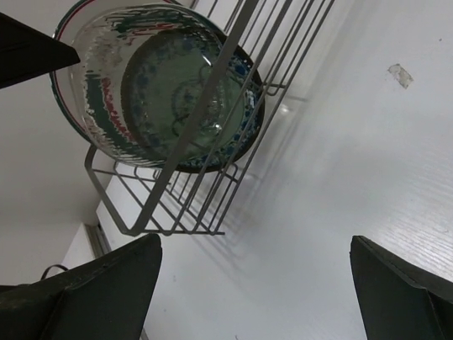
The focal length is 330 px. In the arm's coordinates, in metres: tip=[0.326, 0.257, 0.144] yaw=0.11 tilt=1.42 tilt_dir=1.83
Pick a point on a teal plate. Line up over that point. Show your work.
Teal plate: pixel (235, 101)
Where the gripper would land: (383, 288)
Error right in the image ≈ -0.113 m
Error up in the image ≈ 0.215 m
Image right, in the arm's axes = (cos(yaw), sin(yaw)) = (cos(0.11), sin(0.11)) = (0.994, 0.110)
Image up, in the arm's axes = (-sin(yaw), cos(yaw)) = (-0.110, 0.994)
Move = error right × image right + error up × image up = -0.113 × (0.994, 0.110) + 0.215 × (-0.110, 0.994) = (-0.136, 0.201) m
New position = tip + move = (0.326, 0.257) + (-0.136, 0.201) = (0.190, 0.458) m
Length of the move = √((-0.136)² + 0.201²) = 0.243 m
Lined up before moving (within 0.02 m)? 0.243 ≥ 0.02, so no
